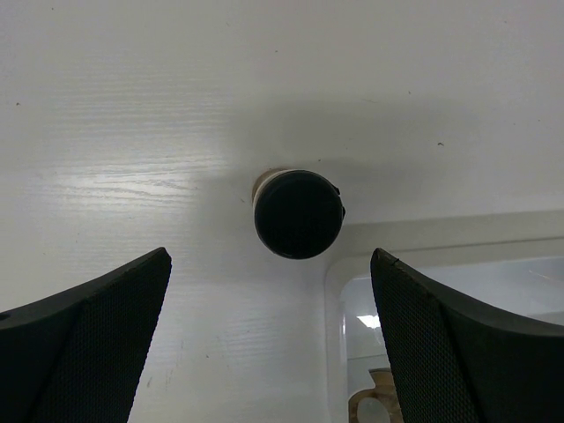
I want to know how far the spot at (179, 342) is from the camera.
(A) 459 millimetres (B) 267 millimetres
B
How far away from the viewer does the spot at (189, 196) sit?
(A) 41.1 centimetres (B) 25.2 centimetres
B
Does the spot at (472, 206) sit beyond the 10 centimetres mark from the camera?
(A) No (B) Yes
B
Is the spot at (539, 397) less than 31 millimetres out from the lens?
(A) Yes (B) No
B
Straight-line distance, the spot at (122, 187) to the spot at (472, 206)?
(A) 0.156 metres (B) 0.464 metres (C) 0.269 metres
C
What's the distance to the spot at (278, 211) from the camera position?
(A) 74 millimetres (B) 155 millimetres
B
